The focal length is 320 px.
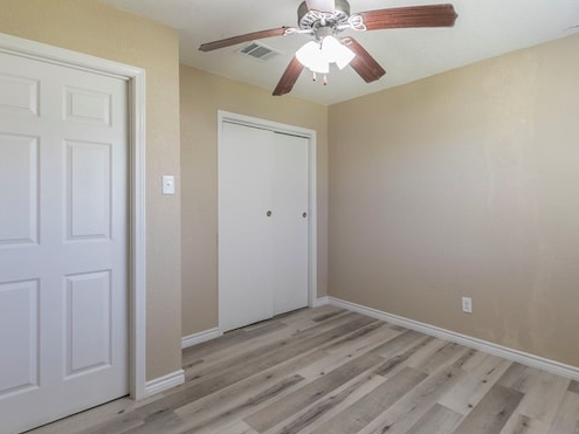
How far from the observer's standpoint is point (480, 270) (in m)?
2.53

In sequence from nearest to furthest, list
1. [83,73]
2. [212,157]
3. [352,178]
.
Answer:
[83,73]
[212,157]
[352,178]

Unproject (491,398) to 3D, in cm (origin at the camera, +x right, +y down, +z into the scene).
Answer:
(126, 112, 192)

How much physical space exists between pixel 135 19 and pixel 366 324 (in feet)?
10.00

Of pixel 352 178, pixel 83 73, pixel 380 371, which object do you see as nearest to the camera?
pixel 83 73

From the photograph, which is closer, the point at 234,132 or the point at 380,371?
the point at 380,371

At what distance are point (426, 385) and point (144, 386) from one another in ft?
5.91

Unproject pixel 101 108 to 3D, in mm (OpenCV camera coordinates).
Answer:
(-1091, -637, 1978)

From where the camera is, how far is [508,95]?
2.32 m

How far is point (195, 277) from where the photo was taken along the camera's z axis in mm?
2860

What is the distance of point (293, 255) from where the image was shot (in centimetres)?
364

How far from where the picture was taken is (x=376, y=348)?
2655mm

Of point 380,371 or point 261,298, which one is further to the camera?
point 261,298

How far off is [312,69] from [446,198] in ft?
5.69

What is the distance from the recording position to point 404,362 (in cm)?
241

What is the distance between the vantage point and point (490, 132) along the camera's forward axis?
243 centimetres

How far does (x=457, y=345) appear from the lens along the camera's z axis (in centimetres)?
264

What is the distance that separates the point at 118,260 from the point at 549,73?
3.12 metres

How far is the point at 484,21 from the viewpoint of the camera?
1913 mm

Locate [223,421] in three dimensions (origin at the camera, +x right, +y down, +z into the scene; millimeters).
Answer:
(-353, 1129, 1837)

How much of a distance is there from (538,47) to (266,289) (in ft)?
9.98

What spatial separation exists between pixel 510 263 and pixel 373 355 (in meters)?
1.27

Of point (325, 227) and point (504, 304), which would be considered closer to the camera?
point (504, 304)
